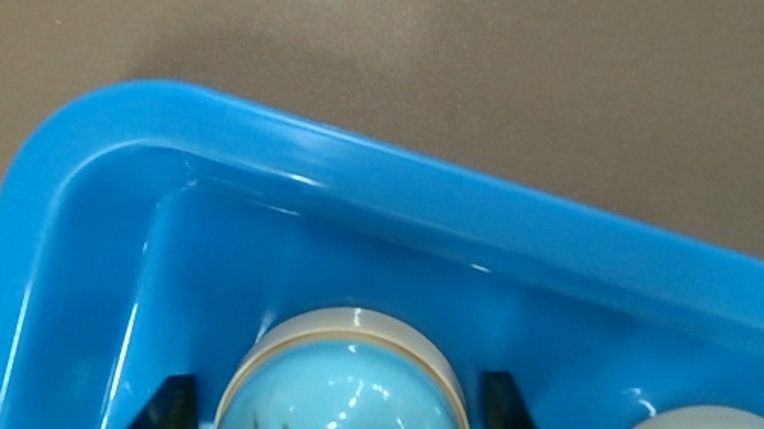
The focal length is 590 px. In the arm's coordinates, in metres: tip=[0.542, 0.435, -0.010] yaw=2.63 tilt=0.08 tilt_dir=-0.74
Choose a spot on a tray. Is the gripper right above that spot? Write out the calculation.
Tray: at (173, 217)
Where the gripper would land: (339, 391)
Offset right in the image ≈ -0.041 m
Offset up in the image ≈ 0.052 m
Image right, in the arm's axes = (cos(yaw), sin(yaw)) = (cos(2.63), sin(2.63)) = (-0.872, 0.490)
Image up, in the arm's axes = (-sin(yaw), cos(yaw)) = (-0.490, -0.872)
Move = offset right × image right + offset up × image up = -0.041 × (-0.872, 0.490) + 0.052 × (-0.490, -0.872) = (0.010, -0.065) m
Goal = tip + move = (0.542, 0.435) + (0.010, -0.065) = (0.552, 0.370) m
Length of the move = √(0.010² + (-0.065)²) = 0.066 m
Lined up (within 0.02 m)? 0.066 ≥ 0.02, so no
